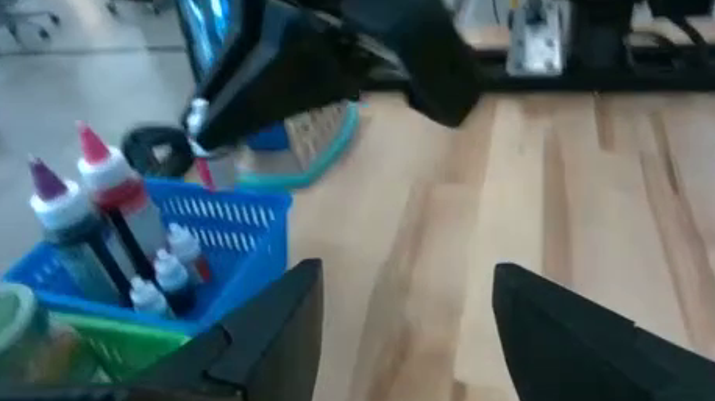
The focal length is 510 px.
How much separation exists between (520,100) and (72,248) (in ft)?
1.307

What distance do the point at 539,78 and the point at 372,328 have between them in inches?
12.26

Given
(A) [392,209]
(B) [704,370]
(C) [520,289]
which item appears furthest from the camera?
(A) [392,209]

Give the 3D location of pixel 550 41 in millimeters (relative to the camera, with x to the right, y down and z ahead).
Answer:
(198, -164, 513)

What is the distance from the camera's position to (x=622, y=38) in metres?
0.456

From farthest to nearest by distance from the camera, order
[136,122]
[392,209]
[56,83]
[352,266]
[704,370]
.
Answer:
[56,83] > [136,122] > [392,209] > [352,266] > [704,370]

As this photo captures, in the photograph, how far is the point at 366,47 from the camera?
0.690 feet

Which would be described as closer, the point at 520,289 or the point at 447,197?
the point at 520,289

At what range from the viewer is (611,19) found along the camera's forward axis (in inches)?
17.63

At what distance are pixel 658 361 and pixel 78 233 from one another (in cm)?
30.9

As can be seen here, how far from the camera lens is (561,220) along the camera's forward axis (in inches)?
13.91

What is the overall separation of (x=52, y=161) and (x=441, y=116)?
260.4 cm

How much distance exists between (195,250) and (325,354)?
11.4 centimetres

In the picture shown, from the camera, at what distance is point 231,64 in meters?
0.243

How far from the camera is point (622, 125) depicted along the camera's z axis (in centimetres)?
43.0

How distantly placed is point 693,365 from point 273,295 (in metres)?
0.061

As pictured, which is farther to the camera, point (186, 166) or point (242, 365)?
point (186, 166)

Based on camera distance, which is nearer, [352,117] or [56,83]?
[352,117]

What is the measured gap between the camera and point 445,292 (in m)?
0.321

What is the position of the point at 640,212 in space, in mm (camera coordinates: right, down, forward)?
(197, 9, 348)

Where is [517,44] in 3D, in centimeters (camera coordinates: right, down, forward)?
(16.7, -16.3, 52.3)

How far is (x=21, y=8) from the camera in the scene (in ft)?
13.333

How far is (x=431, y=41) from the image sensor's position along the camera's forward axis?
0.177 m
